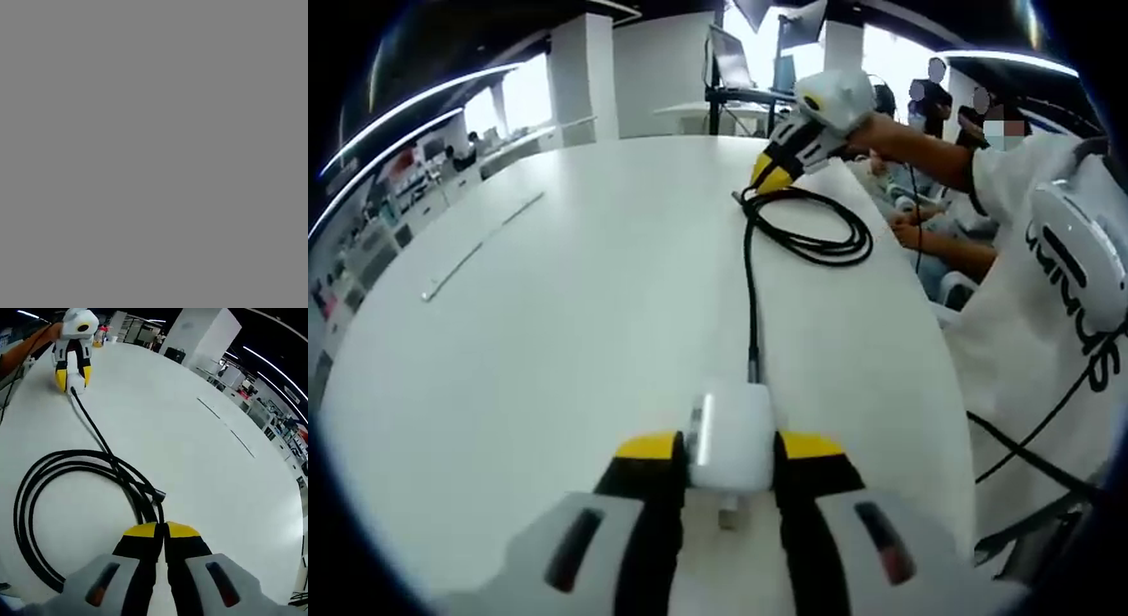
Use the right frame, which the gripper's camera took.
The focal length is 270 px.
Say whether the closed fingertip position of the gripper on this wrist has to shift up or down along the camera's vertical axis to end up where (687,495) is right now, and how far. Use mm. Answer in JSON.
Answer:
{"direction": "down", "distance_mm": 42}

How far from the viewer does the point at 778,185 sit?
0.299m

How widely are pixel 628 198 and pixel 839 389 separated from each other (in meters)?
0.342

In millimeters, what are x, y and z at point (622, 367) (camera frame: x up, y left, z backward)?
(-38, 64, -159)

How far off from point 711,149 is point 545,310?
20.13 inches

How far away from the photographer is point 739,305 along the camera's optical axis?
19.8 centimetres

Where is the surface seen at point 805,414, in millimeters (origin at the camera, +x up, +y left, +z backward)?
(-61, -46, -139)

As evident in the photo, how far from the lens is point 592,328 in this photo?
18.0 centimetres

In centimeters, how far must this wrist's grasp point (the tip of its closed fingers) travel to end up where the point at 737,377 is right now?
3.6

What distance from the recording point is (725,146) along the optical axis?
56.4 cm

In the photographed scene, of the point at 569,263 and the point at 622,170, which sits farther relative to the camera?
the point at 622,170

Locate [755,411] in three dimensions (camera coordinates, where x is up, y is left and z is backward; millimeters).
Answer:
(-44, -13, -105)

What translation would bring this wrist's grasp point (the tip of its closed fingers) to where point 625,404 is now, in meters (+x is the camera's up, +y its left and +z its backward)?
(-0.006, 0.055, -0.017)

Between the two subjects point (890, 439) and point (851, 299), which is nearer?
point (890, 439)

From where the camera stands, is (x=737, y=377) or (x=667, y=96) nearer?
(x=737, y=377)

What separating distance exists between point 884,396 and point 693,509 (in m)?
0.130

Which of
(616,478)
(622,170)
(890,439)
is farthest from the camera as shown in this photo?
(622,170)

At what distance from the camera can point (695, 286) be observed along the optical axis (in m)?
0.213

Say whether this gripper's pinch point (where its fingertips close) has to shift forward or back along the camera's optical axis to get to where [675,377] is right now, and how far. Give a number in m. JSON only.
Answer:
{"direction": "forward", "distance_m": 0.033}

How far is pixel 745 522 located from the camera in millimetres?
98

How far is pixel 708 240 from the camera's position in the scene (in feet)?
0.849

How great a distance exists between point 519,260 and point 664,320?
213 mm

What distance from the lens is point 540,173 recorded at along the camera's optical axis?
50.7 centimetres

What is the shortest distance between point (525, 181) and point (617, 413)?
0.661m

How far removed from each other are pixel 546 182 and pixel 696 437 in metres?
0.588

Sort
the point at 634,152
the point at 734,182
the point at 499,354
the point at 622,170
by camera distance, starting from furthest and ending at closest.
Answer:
the point at 634,152 → the point at 622,170 → the point at 734,182 → the point at 499,354

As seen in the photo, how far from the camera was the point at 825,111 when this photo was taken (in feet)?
0.697
